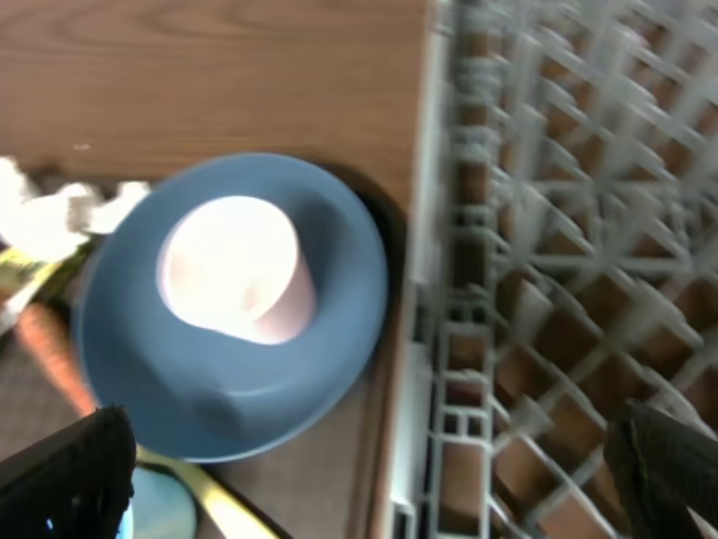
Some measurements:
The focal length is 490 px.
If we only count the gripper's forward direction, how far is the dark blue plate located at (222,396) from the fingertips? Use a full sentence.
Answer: Looking down the gripper's axis, the fingertips are behind the dark blue plate located at (222,396) by 0.186 m.
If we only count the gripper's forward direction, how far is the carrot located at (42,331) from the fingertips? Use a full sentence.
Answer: Looking down the gripper's axis, the fingertips are behind the carrot located at (42,331) by 0.216 m.
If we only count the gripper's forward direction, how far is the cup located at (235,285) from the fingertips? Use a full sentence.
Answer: Looking down the gripper's axis, the fingertips are behind the cup located at (235,285) by 0.158 m.
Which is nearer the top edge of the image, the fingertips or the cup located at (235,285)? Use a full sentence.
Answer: The cup located at (235,285) is closer to the top edge than the fingertips.
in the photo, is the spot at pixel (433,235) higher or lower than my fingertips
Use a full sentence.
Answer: The spot at pixel (433,235) is higher in the photo.
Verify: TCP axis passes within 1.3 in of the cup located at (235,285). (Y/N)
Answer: N
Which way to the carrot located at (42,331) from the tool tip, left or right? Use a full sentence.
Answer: To bring the tool in line with the carrot located at (42,331), nudge it left.
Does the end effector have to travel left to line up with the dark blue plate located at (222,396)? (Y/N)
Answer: Y
